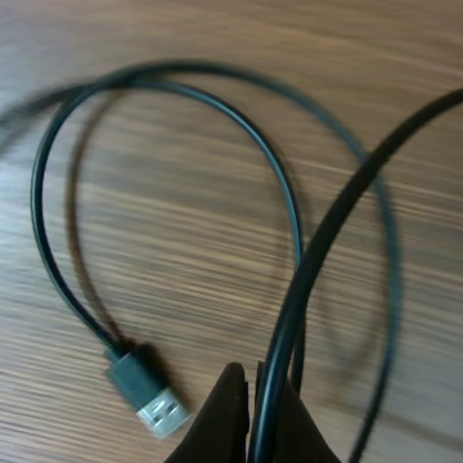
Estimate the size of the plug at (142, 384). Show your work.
Real size ≈ 3.2 cm
Edges: (119, 355), (176, 428)
Size in pixels = sqrt((176 - 119)^2 + (428 - 355)^2) = 93 px
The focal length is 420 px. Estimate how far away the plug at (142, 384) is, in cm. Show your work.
Depth = focal length * real size / size in pixels = 420 * 3.2 / 93 = 14.5 cm
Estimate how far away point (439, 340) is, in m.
0.146
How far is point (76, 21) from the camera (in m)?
0.144
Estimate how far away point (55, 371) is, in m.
0.141
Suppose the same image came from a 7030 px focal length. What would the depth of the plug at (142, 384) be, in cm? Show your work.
Depth = focal length * real size / size in pixels = 7030 * 3.2 / 93 = 241.9 cm
